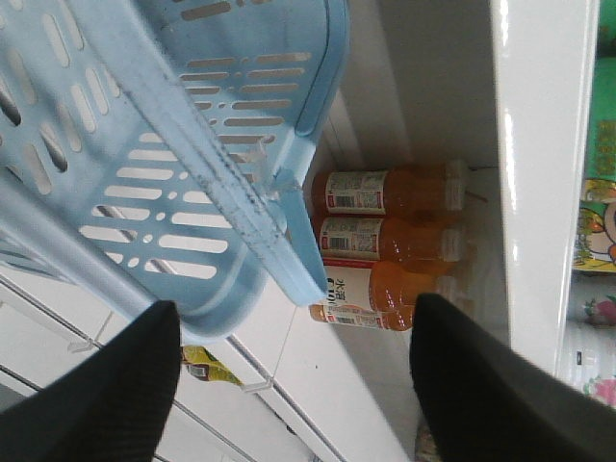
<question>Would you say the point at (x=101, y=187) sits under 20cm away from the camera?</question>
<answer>Nope.</answer>
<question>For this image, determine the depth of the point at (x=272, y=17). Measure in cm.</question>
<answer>36.2cm.</answer>
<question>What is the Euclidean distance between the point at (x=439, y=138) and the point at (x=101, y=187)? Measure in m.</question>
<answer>0.470m.</answer>
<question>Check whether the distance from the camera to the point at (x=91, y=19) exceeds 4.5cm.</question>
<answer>Yep.</answer>
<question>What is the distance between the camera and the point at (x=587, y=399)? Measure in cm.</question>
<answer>7.8cm.</answer>
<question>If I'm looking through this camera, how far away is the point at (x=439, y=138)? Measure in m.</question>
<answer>0.657m.</answer>
